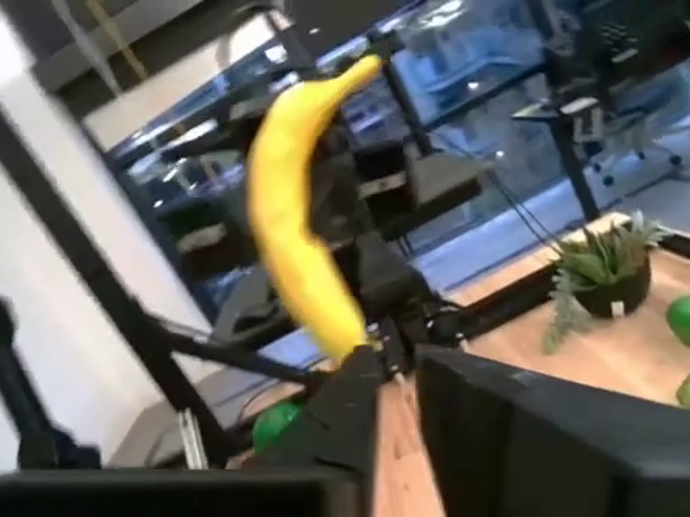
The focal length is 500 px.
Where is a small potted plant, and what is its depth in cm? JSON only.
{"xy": [604, 261], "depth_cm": 59.0}
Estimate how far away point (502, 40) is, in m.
3.343
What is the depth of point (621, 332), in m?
0.587
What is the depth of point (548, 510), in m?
0.050
